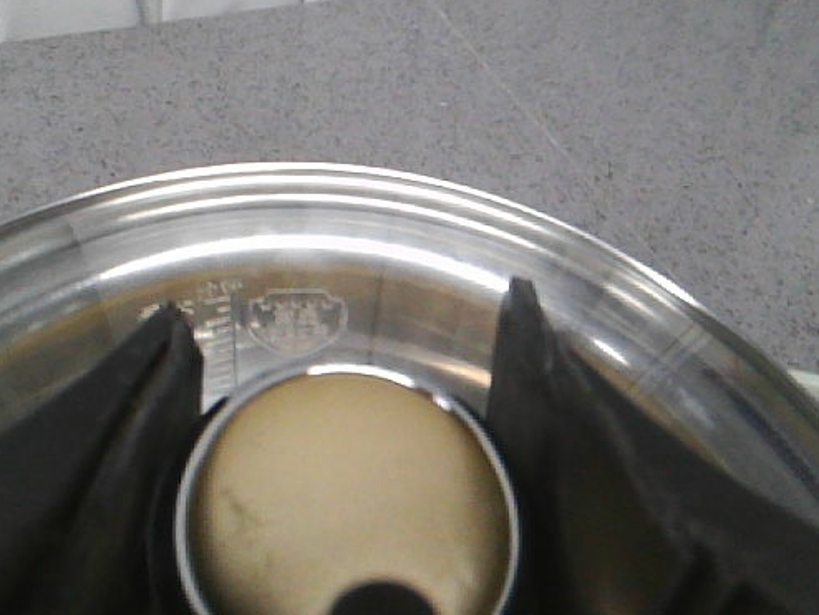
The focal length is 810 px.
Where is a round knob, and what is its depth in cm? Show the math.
Position in the image: (353, 503)
Edge pixels: (179, 494), (514, 494)
Size in pixels = 514 - 179 = 335 px
Real size ≈ 4.0 cm
Distance from the camera = focal length * real size / size in pixels = 810 * 4.0 / 335 = 9.7 cm
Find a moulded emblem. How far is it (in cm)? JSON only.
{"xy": [292, 322], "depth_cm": 21.8}
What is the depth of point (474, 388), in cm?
21.4
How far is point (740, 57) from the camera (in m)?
0.549
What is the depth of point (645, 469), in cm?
8.0
